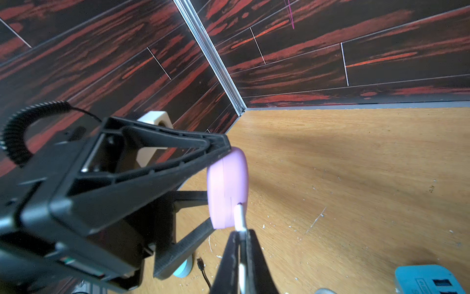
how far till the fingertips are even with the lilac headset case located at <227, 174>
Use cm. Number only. 1.9
